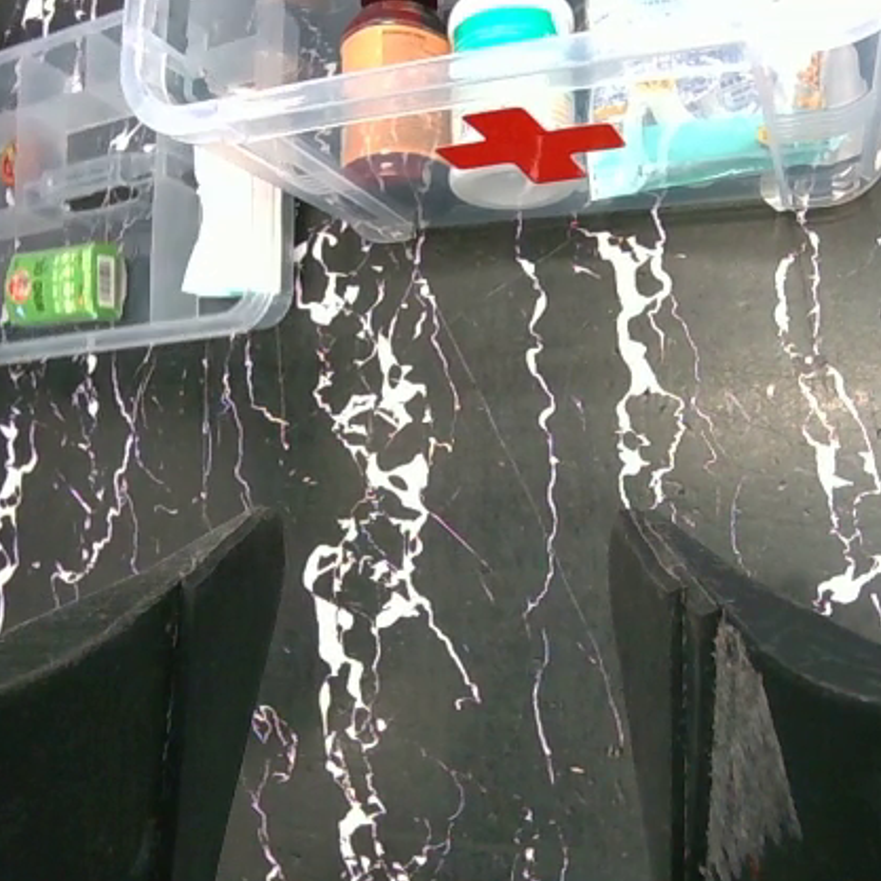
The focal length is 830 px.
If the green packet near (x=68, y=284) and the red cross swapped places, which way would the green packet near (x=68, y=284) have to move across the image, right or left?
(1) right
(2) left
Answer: (1)
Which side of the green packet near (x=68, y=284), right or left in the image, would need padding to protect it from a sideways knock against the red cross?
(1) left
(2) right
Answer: (2)
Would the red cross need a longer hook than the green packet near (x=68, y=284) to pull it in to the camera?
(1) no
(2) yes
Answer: (1)
